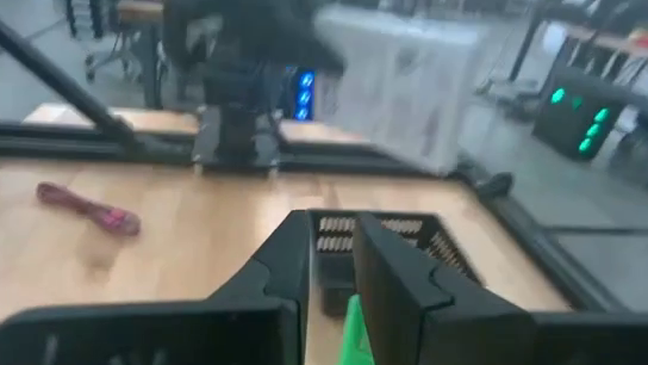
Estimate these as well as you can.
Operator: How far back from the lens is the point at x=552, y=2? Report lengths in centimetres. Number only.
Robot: 356.8
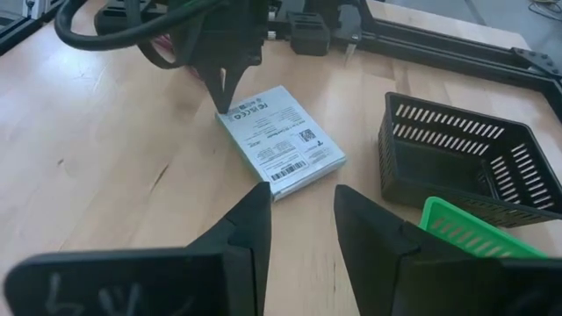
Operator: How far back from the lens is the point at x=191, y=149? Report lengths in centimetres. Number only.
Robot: 28.0
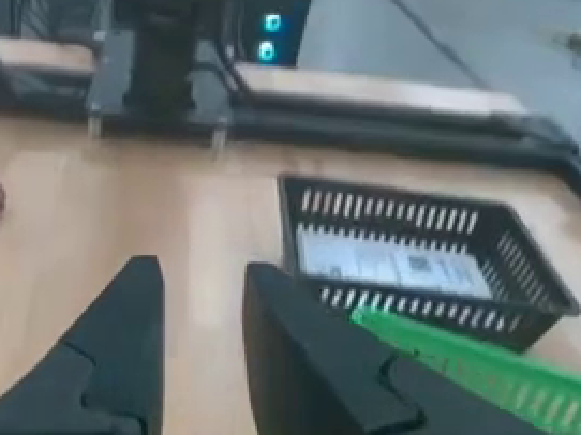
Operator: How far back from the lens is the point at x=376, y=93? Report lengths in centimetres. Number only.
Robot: 75.4
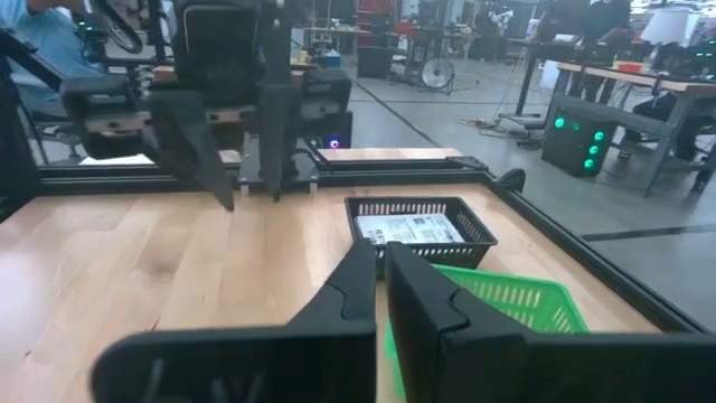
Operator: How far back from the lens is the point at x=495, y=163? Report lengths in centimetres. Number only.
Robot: 329.0
